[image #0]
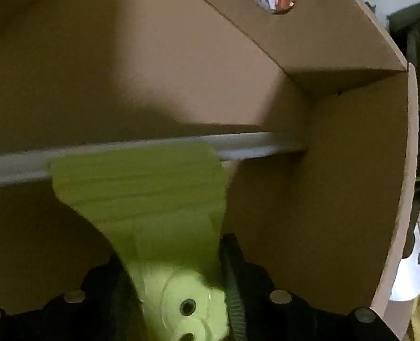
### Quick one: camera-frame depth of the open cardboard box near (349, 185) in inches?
5.4 in

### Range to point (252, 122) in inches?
7.3 in

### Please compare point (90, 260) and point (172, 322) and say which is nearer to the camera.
point (172, 322)

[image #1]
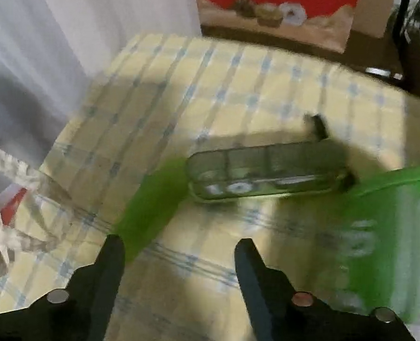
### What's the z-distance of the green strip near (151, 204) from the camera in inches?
8.1 in

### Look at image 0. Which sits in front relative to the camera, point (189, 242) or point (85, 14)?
point (189, 242)

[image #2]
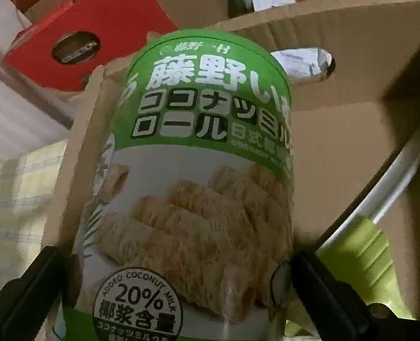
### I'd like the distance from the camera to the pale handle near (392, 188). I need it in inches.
5.7 in

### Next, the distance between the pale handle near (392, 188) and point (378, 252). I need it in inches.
1.7 in

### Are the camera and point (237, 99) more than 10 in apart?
nope

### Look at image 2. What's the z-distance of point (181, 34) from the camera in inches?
5.0 in

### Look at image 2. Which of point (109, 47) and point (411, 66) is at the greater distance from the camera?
point (109, 47)

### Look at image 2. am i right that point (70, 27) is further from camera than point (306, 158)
yep

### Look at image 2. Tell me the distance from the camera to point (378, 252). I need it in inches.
4.9 in

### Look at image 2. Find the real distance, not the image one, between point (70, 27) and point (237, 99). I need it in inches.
18.5 in

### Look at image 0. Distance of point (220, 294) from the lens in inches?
4.1 in

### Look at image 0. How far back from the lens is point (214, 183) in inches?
4.8 in

